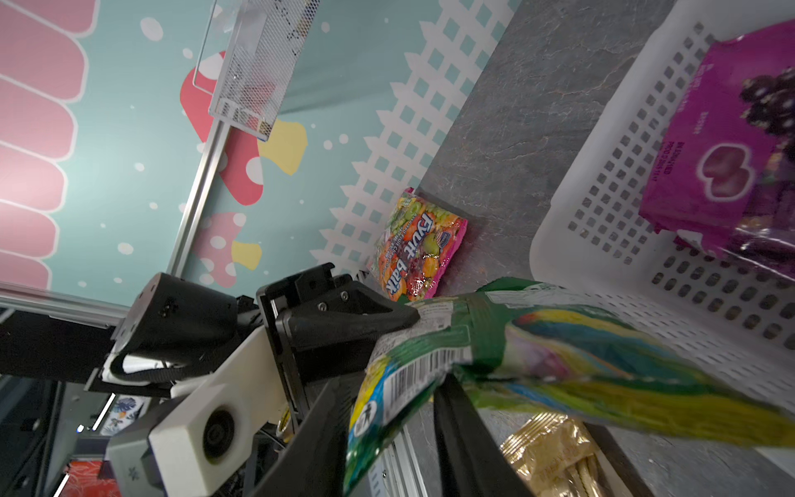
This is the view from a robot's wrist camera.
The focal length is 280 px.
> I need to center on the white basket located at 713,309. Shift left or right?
right
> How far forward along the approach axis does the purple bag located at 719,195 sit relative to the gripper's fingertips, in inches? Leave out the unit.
4.7
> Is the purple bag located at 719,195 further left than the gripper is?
No.
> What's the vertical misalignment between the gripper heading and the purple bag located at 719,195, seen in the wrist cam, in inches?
up by 1.2
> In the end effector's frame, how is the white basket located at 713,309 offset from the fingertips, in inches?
right by 9.9, down by 2.2, forward by 4.4
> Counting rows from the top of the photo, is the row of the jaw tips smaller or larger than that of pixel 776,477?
Smaller.
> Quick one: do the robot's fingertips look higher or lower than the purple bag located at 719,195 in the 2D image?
Lower.
